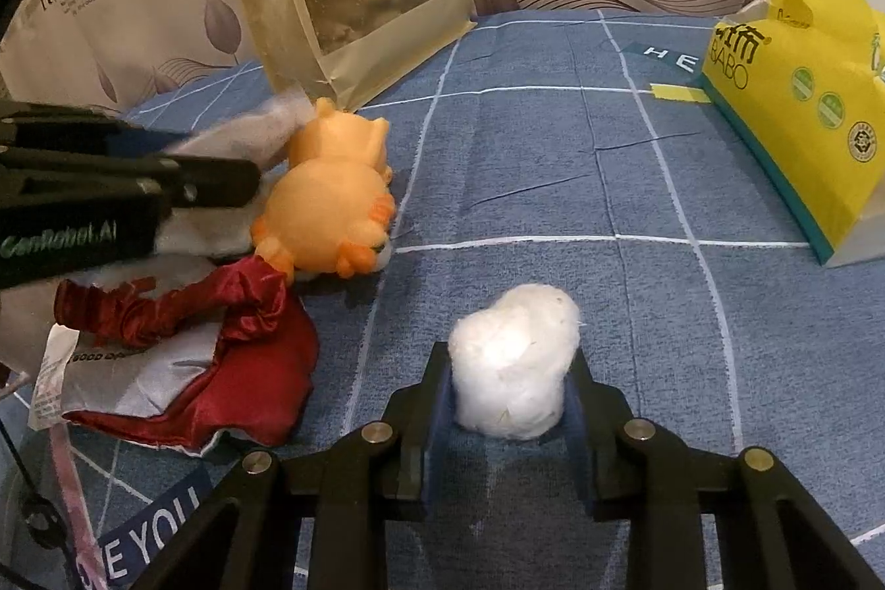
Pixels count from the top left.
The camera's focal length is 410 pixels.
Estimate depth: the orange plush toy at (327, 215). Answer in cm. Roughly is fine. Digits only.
13
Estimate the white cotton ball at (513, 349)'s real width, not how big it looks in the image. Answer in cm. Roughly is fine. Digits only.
3
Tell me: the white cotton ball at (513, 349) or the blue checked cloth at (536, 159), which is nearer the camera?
white cotton ball
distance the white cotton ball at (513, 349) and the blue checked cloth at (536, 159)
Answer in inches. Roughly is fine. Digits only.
4
